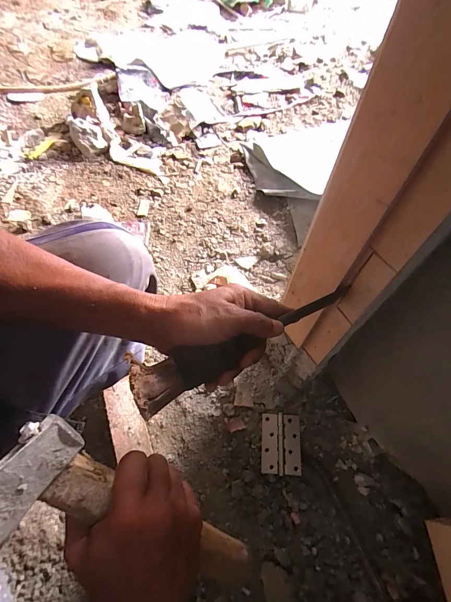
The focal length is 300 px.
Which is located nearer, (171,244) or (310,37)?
(171,244)

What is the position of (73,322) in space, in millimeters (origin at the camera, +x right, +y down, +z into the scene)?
(-145, 20, 289)

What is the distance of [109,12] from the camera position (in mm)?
1589

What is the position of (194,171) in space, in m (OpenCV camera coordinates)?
(-0.107, -0.453, 1.062)

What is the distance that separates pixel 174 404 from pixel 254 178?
2.518ft

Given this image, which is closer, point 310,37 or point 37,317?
point 37,317

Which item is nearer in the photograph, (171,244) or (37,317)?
(37,317)

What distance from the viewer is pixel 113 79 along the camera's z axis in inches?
51.80

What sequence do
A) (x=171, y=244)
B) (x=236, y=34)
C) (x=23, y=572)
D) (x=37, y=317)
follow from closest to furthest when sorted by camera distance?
(x=37, y=317) → (x=23, y=572) → (x=171, y=244) → (x=236, y=34)

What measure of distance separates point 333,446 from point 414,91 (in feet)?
1.80

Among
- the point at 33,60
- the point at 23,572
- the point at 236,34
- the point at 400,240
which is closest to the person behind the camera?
the point at 400,240

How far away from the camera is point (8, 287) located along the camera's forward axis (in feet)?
0.86

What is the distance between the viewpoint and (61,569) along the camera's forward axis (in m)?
0.46

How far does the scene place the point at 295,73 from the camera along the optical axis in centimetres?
135.9

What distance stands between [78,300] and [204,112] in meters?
1.17

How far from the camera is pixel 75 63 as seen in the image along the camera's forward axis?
1378 millimetres

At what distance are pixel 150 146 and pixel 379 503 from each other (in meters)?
1.21

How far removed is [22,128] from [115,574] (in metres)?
1.40

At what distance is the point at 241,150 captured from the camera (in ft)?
3.60

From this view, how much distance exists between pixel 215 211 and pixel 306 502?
30.03 inches

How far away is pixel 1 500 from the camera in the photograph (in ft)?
0.64

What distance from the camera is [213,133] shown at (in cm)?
116.7

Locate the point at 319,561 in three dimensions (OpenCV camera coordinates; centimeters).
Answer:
(14.8, 41.2, 48.1)
